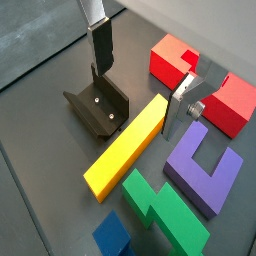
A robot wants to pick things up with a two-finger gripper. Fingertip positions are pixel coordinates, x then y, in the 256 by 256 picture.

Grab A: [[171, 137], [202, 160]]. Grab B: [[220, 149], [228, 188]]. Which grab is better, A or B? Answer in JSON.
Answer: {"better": "A", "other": "off_balance"}

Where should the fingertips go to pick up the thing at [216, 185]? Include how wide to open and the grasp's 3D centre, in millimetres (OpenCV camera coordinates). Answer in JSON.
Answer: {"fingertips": [[181, 205], [198, 162]], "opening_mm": 75, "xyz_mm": [120, 75, 283]}

